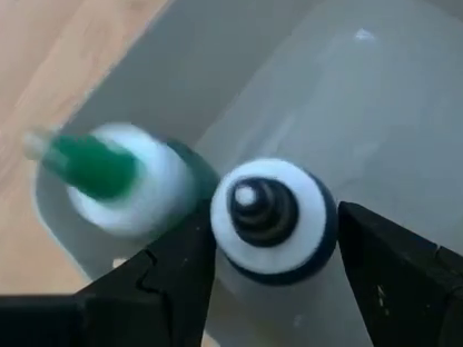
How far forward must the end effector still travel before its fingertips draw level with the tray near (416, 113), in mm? The tray near (416, 113): 72 mm.
